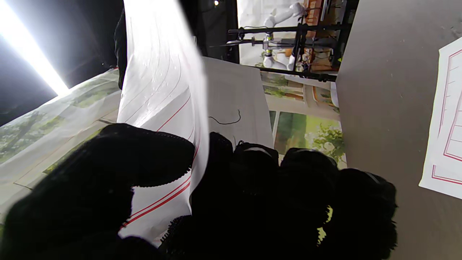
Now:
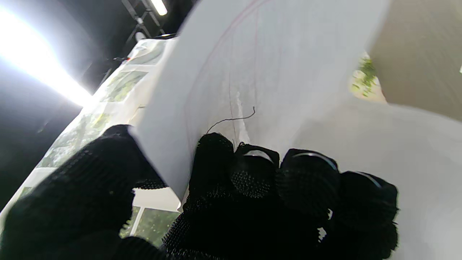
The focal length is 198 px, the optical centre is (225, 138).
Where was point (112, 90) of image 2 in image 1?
[81, 93]
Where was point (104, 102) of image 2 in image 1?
[66, 104]
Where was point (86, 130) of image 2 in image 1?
[31, 129]
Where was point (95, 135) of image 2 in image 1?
[37, 137]
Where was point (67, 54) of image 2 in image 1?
[64, 46]
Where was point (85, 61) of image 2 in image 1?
[81, 57]
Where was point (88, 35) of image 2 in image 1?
[93, 35]
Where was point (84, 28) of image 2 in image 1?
[91, 28]
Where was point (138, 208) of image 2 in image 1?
hidden
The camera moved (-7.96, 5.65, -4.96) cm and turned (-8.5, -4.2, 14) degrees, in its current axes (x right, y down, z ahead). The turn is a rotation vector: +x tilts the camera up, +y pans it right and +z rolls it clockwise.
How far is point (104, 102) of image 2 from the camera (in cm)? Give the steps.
Same point in image 1: (66, 104)
Lens distortion: small
Corrected for the turn = (66, 104) rotated by (8.5, 4.2, -14) degrees = (79, 113)
Shift in x = 79 - 104 = -25 px
Pixels from centre = 79 - 225 = -146 px
Depth = (focal length * move right - pixels from centre * move ahead) / shift = (198 * (-7.96) - (-146) * (-4.96)) / (-25) = (-1576.08 - 724.16) / (-25) = -2300.24 / (-25) = 92.0 cm
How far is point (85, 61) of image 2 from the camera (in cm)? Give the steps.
Same point in image 1: (81, 57)
Lens distortion: small
Corrected for the turn = (81, 57) rotated by (8.5, 4.2, -14) degrees = (76, 63)
Shift in x = 76 - 85 = -9 px, too small to triangulate
Depth by eye ≈ 252.8 cm
